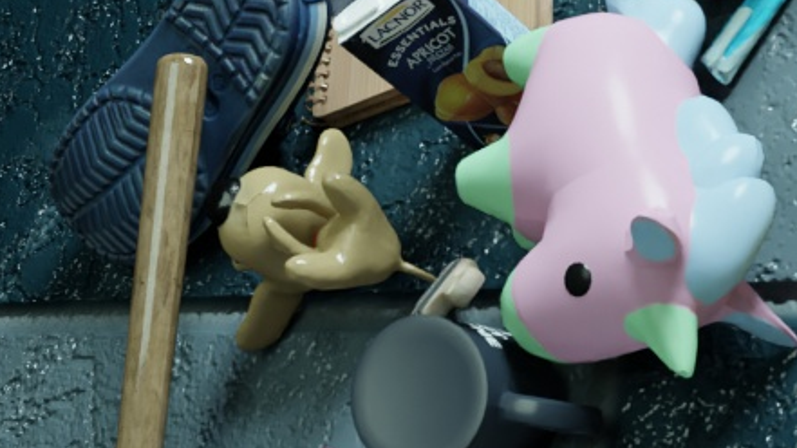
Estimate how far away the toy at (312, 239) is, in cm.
88.9
